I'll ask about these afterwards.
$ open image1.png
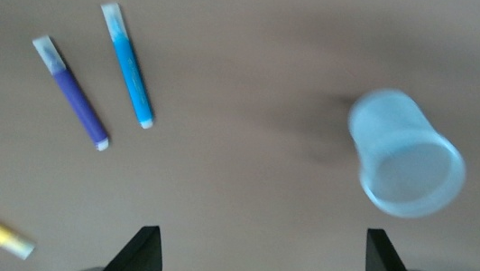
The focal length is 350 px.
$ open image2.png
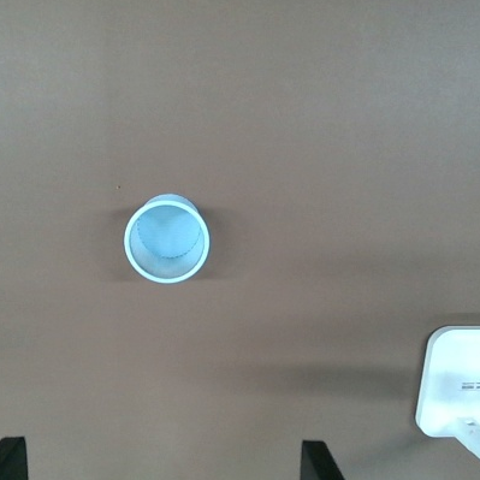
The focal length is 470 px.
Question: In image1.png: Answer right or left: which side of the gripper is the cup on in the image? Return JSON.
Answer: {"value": "right"}

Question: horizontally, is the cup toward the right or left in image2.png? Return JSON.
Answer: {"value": "left"}

